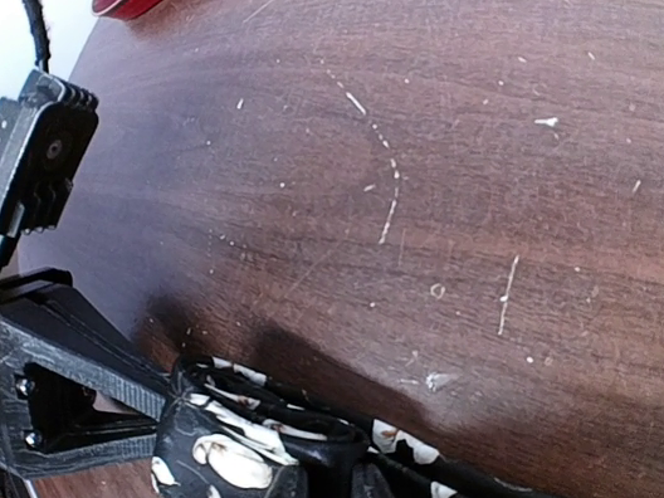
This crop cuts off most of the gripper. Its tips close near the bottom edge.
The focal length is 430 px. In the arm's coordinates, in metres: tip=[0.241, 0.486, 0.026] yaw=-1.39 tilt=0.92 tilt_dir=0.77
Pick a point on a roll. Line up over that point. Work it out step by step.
Roll: at (229, 458)
Going straight down, the gripper lands at: (329, 483)
Error right in the picture ≈ -0.023 m
Error up in the picture ≈ 0.005 m
Picture right, in the arm's axes = (cos(yaw), sin(yaw)) = (cos(-1.39), sin(-1.39)) = (0.180, -0.984)
Picture up, in the arm's axes = (-sin(yaw), cos(yaw)) = (0.984, 0.180)
Move = error right * picture right + error up * picture up = -0.023 * (0.180, -0.984) + 0.005 * (0.984, 0.180) = (0.001, 0.024) m
Goal = tip + move = (0.241, 0.486) + (0.001, 0.024) = (0.242, 0.510) m
Length of the move = sqrt(0.001^2 + 0.024^2) = 0.024 m
Lined up before the move (within 0.02 m)? 0.024 >= 0.02, so no
